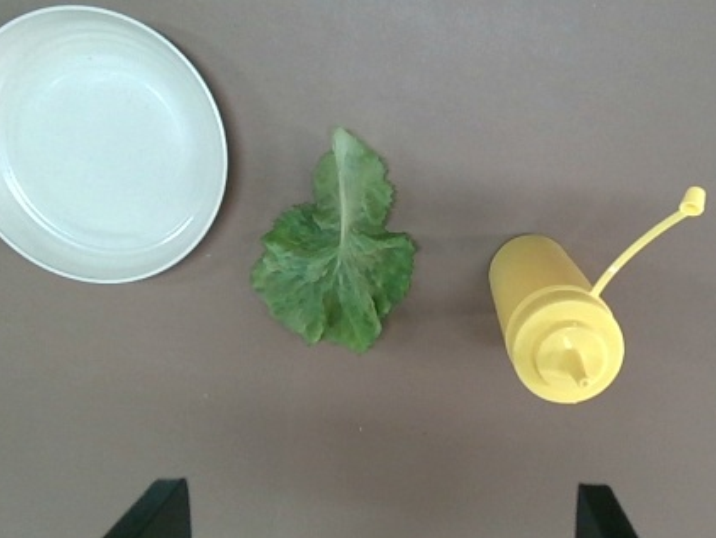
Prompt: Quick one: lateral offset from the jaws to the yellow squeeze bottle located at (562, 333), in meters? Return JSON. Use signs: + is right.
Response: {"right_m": 0.081}

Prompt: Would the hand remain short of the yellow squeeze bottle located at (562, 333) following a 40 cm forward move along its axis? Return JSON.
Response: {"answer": false}

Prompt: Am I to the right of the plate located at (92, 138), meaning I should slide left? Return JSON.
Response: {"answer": true}

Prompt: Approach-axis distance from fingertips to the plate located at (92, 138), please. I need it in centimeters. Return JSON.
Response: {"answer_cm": 34.2}

